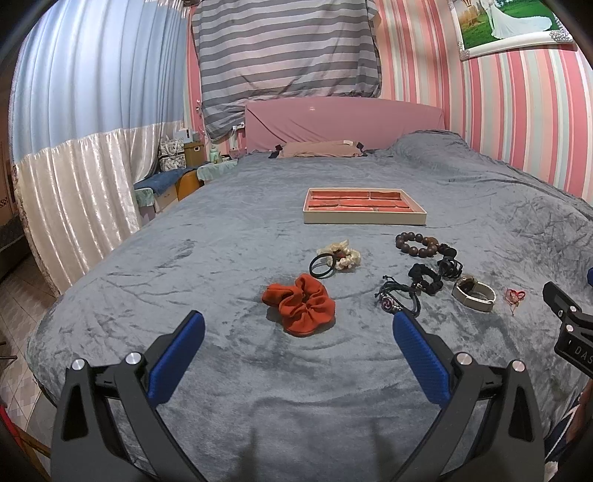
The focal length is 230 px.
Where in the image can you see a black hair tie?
(332, 258)

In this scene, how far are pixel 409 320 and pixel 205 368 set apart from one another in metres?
0.241

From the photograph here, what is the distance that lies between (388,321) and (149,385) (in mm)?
291

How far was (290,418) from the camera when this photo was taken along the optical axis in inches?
6.91

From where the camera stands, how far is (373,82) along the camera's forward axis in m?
1.685

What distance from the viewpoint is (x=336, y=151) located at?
1.772 m

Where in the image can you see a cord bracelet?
(398, 298)

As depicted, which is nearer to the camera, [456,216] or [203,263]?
[203,263]

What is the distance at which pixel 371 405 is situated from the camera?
177mm

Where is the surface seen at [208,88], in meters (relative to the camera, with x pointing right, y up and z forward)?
(-0.897, 1.559, 1.782)

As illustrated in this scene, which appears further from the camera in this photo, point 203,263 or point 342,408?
point 203,263

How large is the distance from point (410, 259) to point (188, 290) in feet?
1.363

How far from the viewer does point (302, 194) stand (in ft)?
2.669

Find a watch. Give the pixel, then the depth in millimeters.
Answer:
(474, 292), 307 millimeters

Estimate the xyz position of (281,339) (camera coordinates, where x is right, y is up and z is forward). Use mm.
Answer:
(-21, -121, 270)

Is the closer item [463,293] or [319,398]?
[319,398]

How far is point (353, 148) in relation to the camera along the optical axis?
1.820 m

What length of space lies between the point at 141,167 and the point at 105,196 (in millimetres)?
756

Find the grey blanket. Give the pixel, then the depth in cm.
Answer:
(222, 259), 44.6 cm

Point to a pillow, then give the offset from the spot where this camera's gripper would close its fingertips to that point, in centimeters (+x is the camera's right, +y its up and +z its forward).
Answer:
[318,148], offset (17.8, 84.7, 170.2)

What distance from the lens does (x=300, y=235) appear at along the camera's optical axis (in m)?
0.528

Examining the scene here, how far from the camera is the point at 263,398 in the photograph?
0.197 meters

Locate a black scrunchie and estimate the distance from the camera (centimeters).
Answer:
(426, 278), 35.2 centimeters
